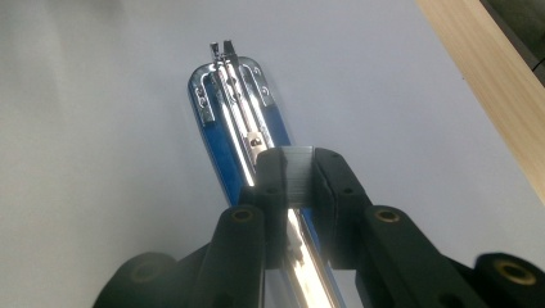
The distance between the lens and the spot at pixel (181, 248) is 17.5 cm.
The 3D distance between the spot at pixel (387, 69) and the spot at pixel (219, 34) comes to 14.6 cm.
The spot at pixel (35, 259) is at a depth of 16.5 cm.
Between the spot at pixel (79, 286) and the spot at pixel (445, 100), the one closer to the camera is the spot at pixel (79, 286).
